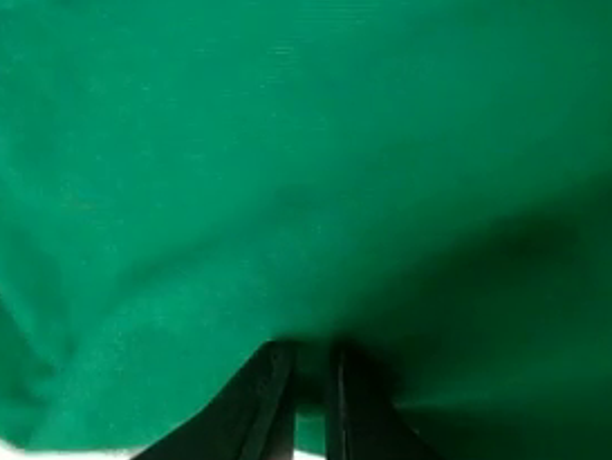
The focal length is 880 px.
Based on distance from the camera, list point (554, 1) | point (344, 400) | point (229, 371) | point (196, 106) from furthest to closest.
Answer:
point (229, 371) → point (196, 106) → point (344, 400) → point (554, 1)

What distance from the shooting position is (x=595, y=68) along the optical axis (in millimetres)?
98

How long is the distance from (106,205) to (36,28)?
3.3 cm

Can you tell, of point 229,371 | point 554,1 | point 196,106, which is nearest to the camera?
point 554,1

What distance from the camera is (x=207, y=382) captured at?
0.176 m

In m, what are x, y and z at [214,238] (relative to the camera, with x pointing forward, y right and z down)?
(0.152, -0.016, 0.002)

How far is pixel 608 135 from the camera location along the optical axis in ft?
0.331

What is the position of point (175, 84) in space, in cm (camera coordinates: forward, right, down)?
(14.1, -2.0, -2.3)

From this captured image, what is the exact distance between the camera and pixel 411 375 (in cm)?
13.7

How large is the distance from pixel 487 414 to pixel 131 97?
0.253 feet

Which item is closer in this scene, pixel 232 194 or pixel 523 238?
pixel 523 238

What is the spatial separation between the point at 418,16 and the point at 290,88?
0.081 feet

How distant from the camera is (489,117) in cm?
10.9

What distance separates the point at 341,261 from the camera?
0.135 m

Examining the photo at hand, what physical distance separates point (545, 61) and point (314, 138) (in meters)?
0.038

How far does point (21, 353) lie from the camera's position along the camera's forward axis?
0.220m

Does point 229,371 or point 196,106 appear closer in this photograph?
point 196,106

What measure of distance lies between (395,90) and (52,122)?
77 millimetres

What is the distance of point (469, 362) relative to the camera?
0.423 feet

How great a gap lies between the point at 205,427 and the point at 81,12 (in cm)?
7.5

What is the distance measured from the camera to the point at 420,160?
0.387 ft

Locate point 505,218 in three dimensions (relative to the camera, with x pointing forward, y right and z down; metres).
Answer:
(0.115, 0.026, -0.001)

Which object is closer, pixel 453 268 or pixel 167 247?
pixel 453 268
